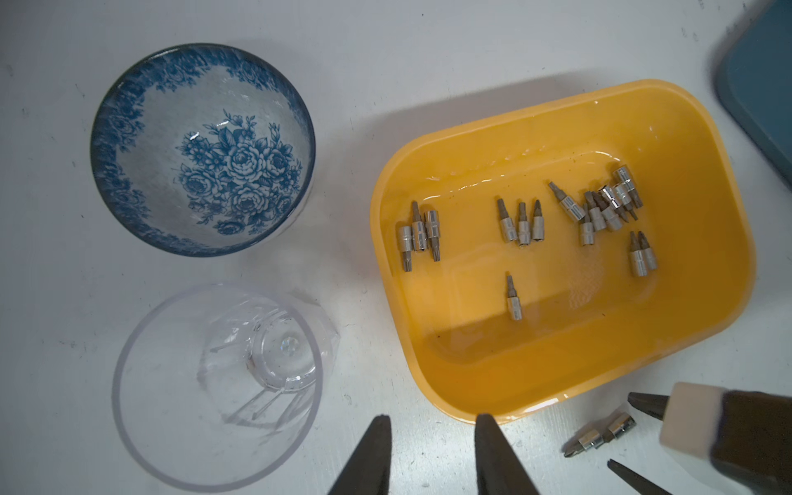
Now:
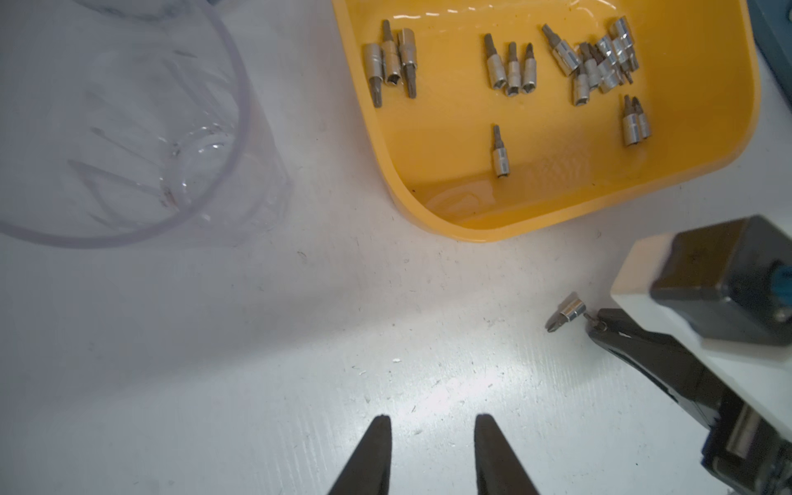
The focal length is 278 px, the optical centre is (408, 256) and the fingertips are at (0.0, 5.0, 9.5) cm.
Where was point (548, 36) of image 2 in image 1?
[555, 191]
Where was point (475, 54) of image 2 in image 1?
[490, 214]
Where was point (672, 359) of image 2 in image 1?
out of view
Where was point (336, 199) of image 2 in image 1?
[375, 348]
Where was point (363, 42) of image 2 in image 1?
[398, 220]
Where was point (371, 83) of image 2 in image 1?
[402, 255]
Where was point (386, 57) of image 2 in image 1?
[415, 234]
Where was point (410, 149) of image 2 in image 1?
[435, 303]
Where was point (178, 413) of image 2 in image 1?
out of view
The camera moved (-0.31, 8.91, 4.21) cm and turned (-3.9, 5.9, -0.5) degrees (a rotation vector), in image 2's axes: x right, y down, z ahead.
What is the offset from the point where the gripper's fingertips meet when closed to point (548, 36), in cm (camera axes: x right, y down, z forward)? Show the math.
Same point in image 1: (555, 191)
Lens distortion: small
Without the rotation = (555, 191) rotated by (3.9, -5.9, 0.5) degrees = (523, 175)
Shift in y = 175 − 36 = 139 px
Pixels from centre = 175 − 256 = -81 px
Depth = (focal length × move down − pixels from centre × move ahead) ÷ shift = (278 × 8.91 − (-81) × 4.21) ÷ 139 = (2476.98 − (-341.01)) ÷ 139 = 2817.99 ÷ 139 = 20.3 cm
Right of the camera ≈ 10.2 cm
Down from the camera ≈ -15.1 cm
From the fingertips = (right, down, depth) − fingertips = (10.2, -15.1, 20.3) − (0.0, 5.0, 9.5) = (10.2, -20.1, 10.8) cm
Between the fingers? no
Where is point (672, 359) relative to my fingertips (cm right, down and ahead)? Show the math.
Same point in image 1: out of view, so can't triangulate
Depth ≈ 15.2 cm
Right of the camera ≈ 14.5 cm
Down from the camera ≈ 5.3 cm
From the fingertips = (right, down, depth) − fingertips = (14.5, 5.3, 15.2) − (0.0, 5.0, 9.5) = (14.5, 0.3, 5.7) cm
Between the fingers? no
